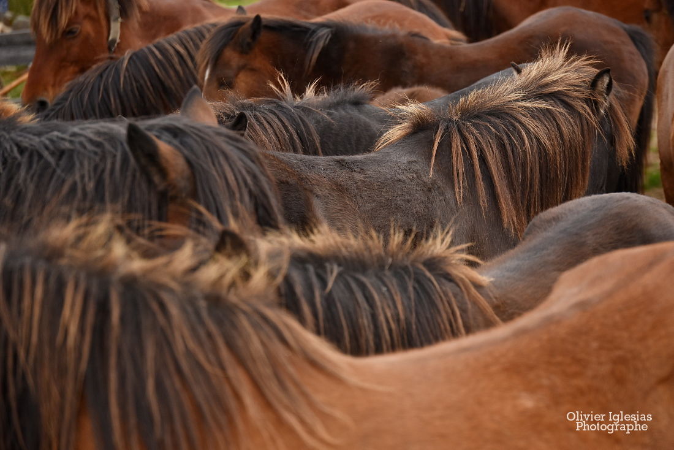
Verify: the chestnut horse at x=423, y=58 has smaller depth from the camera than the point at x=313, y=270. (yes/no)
No.
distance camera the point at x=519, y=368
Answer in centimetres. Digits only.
154.9
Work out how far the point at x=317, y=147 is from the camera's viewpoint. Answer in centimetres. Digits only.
275.6
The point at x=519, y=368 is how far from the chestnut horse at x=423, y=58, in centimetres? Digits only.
247.9
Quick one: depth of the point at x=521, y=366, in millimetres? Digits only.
1551
